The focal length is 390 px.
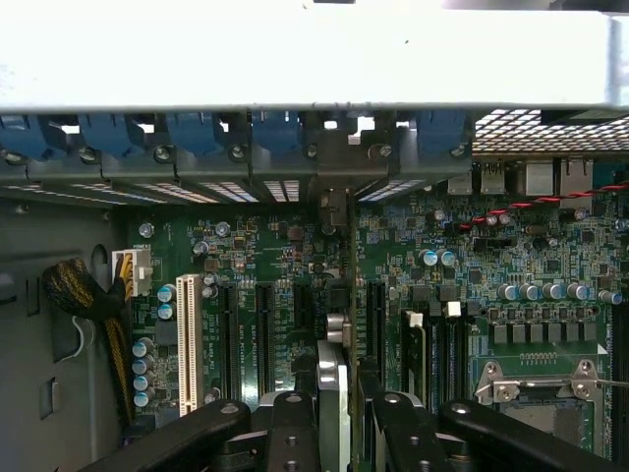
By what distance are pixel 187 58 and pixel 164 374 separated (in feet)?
0.643

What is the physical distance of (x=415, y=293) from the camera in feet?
0.720

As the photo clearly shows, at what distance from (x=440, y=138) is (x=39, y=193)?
0.133 metres

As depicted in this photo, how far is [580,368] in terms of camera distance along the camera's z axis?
0.226 meters

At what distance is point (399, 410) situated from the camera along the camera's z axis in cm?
10.0

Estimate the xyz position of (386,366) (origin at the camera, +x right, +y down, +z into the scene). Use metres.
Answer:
(0.042, 0.072, 0.221)

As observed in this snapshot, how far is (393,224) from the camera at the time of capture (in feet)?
0.727

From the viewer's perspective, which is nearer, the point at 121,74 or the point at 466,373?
the point at 121,74

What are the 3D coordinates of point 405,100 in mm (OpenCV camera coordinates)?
(16, -25, 68)

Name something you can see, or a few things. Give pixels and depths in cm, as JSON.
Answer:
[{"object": "motherboard", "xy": [295, 265], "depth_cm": 22.0}, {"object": "gpu", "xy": [333, 324], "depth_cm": 16.2}]

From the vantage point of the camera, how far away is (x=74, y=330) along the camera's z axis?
0.175m

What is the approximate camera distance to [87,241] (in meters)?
0.188

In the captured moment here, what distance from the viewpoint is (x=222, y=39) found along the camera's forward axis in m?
0.065

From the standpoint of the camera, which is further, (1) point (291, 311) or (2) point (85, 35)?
(1) point (291, 311)

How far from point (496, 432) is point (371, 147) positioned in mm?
77

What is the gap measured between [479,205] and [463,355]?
87 millimetres

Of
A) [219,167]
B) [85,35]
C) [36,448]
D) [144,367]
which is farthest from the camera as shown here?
[144,367]

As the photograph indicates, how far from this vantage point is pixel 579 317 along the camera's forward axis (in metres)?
0.224
